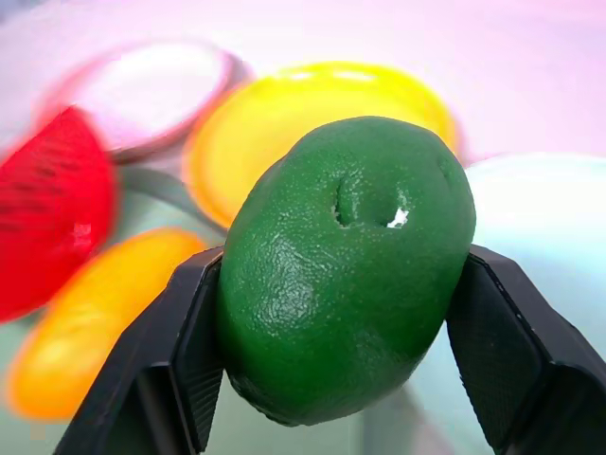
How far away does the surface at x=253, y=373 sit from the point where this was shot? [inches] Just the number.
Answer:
2.8
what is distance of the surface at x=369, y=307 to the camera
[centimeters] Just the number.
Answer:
6.8
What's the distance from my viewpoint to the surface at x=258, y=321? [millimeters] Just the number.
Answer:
68
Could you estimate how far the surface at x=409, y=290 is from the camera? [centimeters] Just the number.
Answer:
7.1
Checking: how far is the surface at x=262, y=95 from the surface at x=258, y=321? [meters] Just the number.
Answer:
0.298
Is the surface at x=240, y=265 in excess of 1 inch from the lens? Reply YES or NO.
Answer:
YES.
